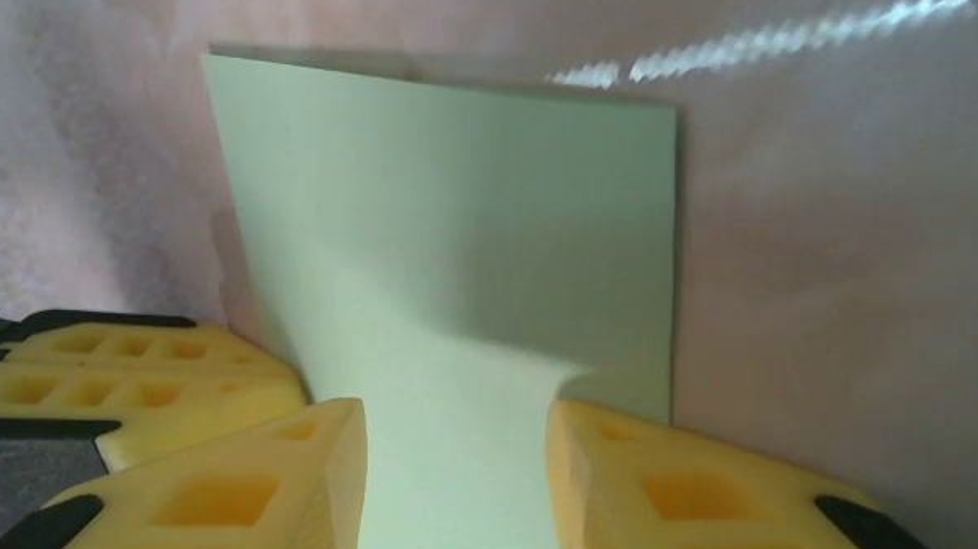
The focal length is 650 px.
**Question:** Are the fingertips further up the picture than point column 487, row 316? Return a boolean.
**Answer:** False

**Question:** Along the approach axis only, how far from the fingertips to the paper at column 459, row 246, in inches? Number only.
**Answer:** 0.4

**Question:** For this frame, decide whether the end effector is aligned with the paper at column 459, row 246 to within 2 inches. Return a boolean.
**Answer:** True

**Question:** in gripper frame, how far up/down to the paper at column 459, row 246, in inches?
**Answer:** 0.9 up

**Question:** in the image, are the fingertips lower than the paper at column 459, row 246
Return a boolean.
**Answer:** True

